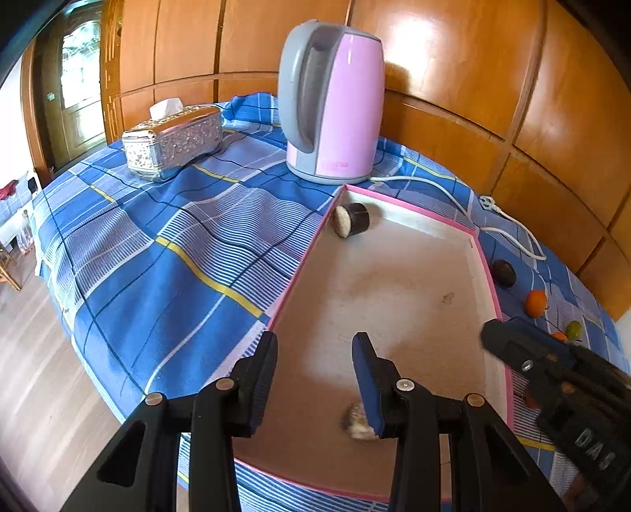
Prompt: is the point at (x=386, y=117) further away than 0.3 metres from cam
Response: yes

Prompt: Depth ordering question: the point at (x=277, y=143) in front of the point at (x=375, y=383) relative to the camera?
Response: no

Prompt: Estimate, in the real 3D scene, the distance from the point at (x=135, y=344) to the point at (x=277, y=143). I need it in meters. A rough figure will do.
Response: about 0.44 metres

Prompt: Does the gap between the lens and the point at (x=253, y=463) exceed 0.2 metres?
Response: no

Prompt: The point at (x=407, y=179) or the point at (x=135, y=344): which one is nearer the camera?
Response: the point at (x=135, y=344)

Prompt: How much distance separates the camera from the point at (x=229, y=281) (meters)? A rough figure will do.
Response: about 0.20 metres

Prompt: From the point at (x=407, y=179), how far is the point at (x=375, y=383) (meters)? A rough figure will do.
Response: about 0.40 metres

